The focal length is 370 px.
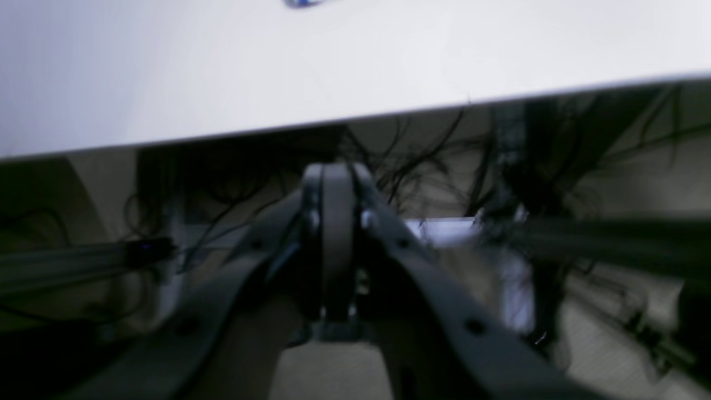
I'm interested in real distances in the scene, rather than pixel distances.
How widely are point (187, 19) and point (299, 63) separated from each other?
0.068m

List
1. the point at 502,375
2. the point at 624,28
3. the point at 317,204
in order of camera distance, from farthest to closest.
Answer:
the point at 624,28 > the point at 317,204 > the point at 502,375

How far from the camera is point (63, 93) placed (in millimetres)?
196

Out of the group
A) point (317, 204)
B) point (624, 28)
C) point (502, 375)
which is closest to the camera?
point (502, 375)

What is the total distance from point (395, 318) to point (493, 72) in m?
0.144

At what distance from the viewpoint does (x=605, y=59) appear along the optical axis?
0.179 m

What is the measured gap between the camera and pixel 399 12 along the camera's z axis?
0.185 meters

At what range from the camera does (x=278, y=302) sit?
0.285ft

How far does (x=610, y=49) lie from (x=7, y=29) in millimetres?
323

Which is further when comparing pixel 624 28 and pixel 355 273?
pixel 624 28

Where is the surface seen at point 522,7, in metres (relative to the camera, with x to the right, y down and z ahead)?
(0.080, -0.093, 0.181)

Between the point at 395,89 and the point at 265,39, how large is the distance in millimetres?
74

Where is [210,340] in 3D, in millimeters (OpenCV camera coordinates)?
(-25, 24, 61)

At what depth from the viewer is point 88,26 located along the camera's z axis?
19.5 centimetres

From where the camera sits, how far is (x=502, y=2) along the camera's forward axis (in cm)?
18.1

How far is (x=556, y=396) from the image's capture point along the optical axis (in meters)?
0.054

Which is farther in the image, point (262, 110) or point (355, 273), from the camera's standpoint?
point (262, 110)

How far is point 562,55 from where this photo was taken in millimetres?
180

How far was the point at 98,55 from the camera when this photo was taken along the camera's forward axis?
195 millimetres

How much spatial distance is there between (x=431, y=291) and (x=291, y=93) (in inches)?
5.76

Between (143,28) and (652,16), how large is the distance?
0.255 metres

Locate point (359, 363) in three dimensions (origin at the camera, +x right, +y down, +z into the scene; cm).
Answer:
(0.8, 37.0, 84.1)

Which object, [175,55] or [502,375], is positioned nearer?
[502,375]
